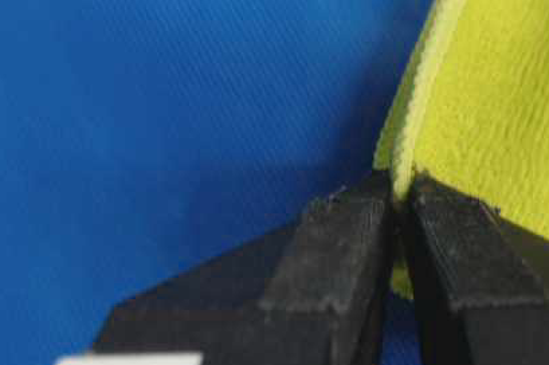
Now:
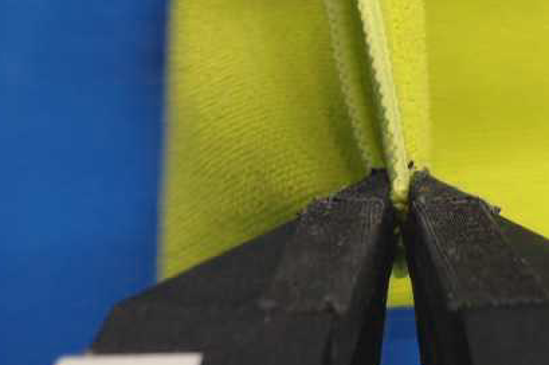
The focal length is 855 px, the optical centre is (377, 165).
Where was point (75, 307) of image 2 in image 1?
out of view
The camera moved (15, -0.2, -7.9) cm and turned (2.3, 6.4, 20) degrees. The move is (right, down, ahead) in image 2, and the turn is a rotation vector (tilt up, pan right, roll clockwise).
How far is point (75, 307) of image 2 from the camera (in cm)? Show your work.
In image 1: out of view, so can't triangulate
Depth ≈ 24.1 cm
